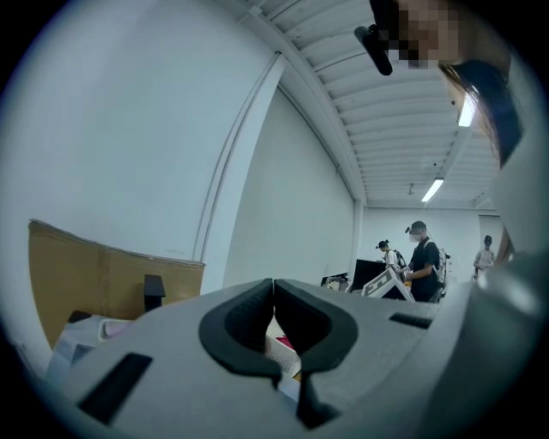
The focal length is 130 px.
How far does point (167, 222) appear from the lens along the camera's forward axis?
0.344m

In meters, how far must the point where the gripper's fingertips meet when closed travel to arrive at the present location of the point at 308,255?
1.427

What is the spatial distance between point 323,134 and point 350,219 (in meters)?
2.420

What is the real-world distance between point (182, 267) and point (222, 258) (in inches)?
5.93

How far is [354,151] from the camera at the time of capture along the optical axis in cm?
220.4

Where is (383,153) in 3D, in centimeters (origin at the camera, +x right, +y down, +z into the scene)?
(214.7, -125.3, 196.6)

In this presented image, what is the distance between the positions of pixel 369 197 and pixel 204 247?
199.57 inches

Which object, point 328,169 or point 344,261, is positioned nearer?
point 328,169

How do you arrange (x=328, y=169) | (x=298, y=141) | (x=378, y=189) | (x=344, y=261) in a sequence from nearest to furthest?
1. (x=298, y=141)
2. (x=328, y=169)
3. (x=344, y=261)
4. (x=378, y=189)

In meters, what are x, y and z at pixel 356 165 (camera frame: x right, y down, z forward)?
(1.810, -1.133, 2.478)

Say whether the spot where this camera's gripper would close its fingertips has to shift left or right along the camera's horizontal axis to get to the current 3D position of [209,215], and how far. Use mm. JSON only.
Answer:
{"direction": "left", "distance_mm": 243}

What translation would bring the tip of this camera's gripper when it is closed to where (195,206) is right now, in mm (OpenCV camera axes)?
(-288, -91, 302)

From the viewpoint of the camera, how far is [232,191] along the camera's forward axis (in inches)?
19.34

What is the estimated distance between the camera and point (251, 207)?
2.711 feet

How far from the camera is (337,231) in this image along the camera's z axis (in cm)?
227.0

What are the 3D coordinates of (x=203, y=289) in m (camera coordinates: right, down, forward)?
(-0.256, 0.262, 0.396)

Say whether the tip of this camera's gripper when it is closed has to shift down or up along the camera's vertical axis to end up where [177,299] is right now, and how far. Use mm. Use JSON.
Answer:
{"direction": "down", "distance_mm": 216}

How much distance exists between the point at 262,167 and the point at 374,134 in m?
2.178

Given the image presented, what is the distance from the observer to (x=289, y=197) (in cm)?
113.7

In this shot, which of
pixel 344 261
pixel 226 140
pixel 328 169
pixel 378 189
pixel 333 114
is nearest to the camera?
pixel 226 140

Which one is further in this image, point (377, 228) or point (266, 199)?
point (377, 228)

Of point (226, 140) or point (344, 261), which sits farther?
point (344, 261)

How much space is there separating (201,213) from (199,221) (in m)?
0.031

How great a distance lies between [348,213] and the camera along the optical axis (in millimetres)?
3044

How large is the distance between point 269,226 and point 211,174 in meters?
0.593

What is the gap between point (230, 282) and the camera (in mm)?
703

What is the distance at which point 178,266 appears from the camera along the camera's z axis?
337 mm
